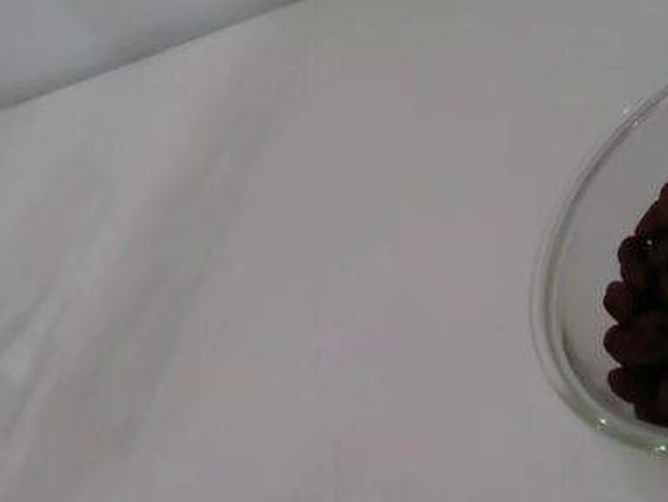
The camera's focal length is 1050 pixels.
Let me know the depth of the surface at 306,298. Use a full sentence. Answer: As far as I can tell, the surface at 306,298 is 40.5 centimeters from the camera.
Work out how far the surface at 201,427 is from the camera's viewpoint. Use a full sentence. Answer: Looking through the camera, the surface at 201,427 is about 40.9 centimeters away.
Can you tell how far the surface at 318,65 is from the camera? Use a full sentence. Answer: The surface at 318,65 lies at roughly 50.7 centimeters from the camera.
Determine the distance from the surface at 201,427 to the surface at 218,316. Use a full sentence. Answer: The distance from the surface at 201,427 to the surface at 218,316 is 5.3 centimeters.
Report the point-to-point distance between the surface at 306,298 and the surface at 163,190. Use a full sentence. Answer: The Euclidean distance from the surface at 306,298 to the surface at 163,190 measures 17.6 centimeters.
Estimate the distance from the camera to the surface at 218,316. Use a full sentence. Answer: The distance from the camera to the surface at 218,316 is 44.4 centimeters.
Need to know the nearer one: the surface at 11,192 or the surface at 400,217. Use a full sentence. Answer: In the comparison between the surface at 11,192 and the surface at 400,217, the closer to the camera is the surface at 400,217.
